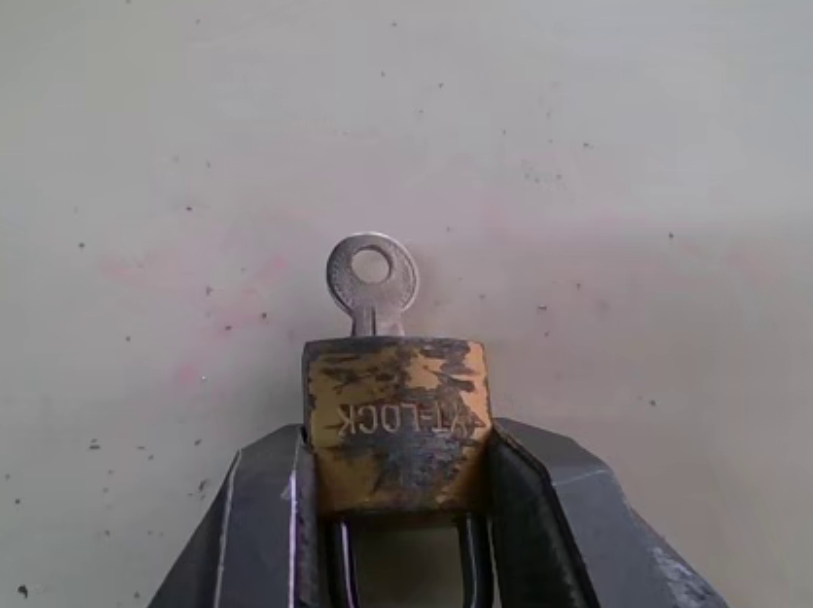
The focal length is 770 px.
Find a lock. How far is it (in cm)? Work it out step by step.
Pixel: (397, 405)
Endpoints: (315, 457), (486, 451)
Size in pixels = sqrt((486 - 315)^2 + (457 - 451)^2) = 171 px
Physical size ≈ 2.1 cm
Distance = focal length * physical size / size in pixels = 770 * 2.1 / 171 = 9.5 cm
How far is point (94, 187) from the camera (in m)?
0.124
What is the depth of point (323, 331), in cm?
11.5
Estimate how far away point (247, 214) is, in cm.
12.3
